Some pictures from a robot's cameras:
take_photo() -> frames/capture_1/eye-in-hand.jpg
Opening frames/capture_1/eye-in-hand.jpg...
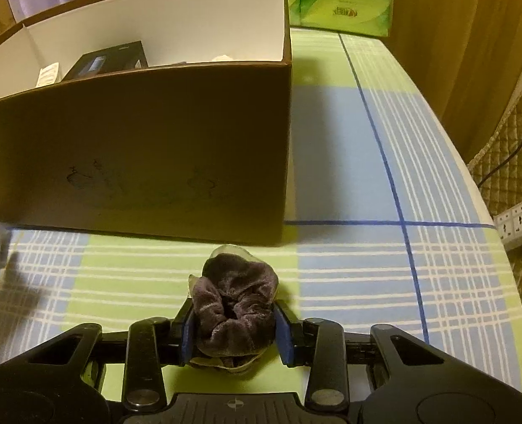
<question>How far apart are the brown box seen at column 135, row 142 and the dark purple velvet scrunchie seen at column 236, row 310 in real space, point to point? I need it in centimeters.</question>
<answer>8.5 cm</answer>
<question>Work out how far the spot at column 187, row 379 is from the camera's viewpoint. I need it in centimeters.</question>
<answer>14.3 cm</answer>
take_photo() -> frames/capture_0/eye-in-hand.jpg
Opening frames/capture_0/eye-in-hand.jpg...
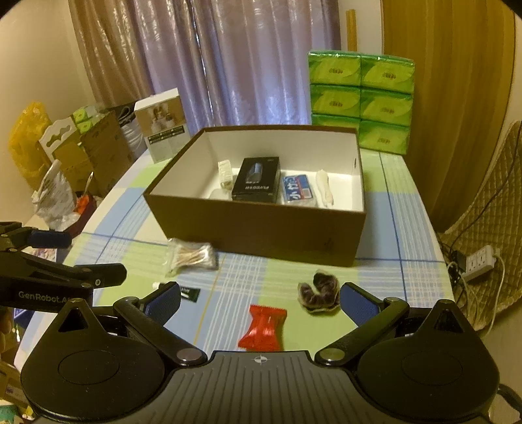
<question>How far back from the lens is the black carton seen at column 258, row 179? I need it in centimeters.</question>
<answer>46.4 cm</answer>
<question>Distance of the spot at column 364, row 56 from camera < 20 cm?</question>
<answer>no</answer>
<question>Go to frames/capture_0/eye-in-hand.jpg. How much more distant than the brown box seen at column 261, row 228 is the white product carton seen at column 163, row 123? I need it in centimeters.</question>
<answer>25.1 cm</answer>
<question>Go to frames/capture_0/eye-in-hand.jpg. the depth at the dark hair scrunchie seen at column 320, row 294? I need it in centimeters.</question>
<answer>30.6 cm</answer>
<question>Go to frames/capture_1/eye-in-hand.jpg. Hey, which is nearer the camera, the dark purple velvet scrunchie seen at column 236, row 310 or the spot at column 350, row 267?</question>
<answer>the dark purple velvet scrunchie seen at column 236, row 310</answer>
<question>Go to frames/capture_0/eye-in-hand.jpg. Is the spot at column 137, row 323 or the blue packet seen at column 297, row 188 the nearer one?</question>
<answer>the spot at column 137, row 323</answer>
